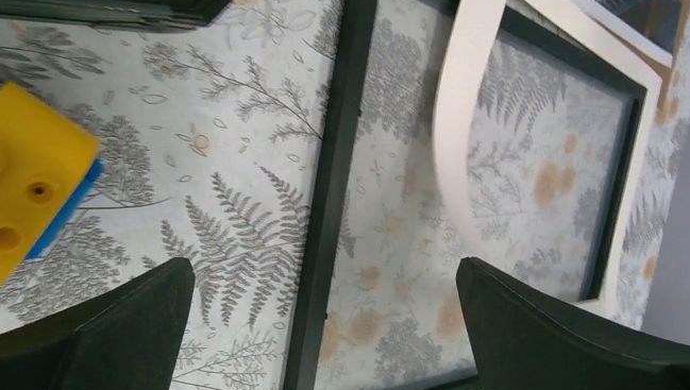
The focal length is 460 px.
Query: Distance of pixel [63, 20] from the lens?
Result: 193 mm
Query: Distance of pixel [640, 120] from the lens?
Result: 545 mm
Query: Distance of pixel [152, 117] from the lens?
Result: 226 mm
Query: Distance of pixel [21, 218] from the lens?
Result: 135 mm
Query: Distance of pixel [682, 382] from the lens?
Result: 55 mm
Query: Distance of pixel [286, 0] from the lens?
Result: 259 mm
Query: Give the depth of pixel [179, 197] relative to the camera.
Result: 241 mm
